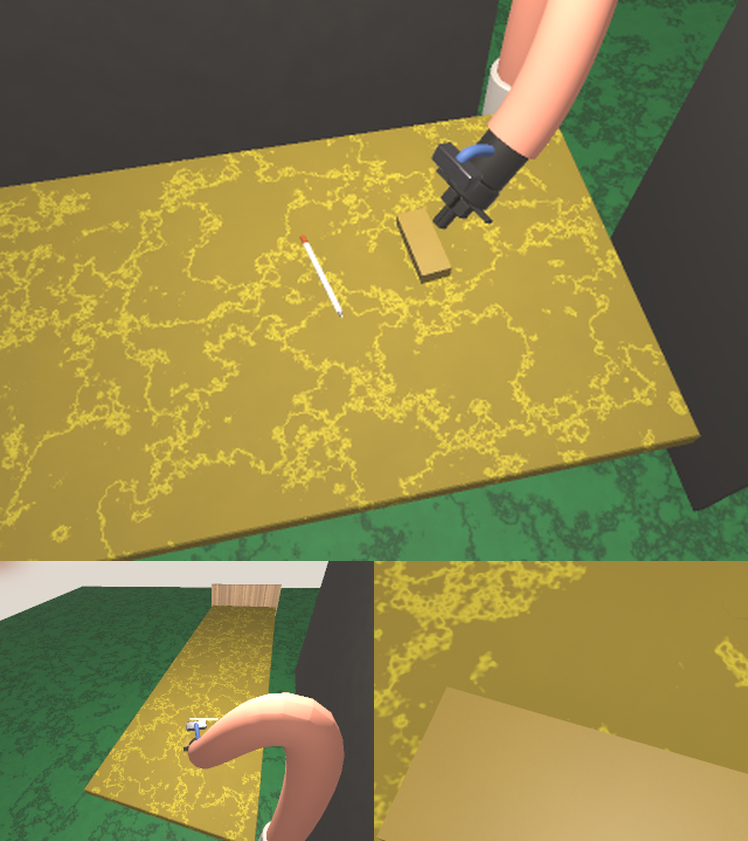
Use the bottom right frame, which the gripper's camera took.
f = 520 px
How far does the block at [621, 800] lie from the point of view of this shot? In centimeters, please. A rough figure will do.

12 cm.

How far into the scene is the spot at pixel [707, 709], counting from the camera? In centimeters, please. A rough figure will do.

15 cm.

Report the depth value at the spot at pixel [698, 653]. In centimeters, please. A rough figure will do.

16 cm.

Now determine: the spot at pixel [519, 721] or the spot at pixel [681, 636], which is farther from the camera?

The spot at pixel [681, 636].

Camera distance of the spot at pixel [637, 591]? In centimeters, please. A rough figure will do.

17 cm.

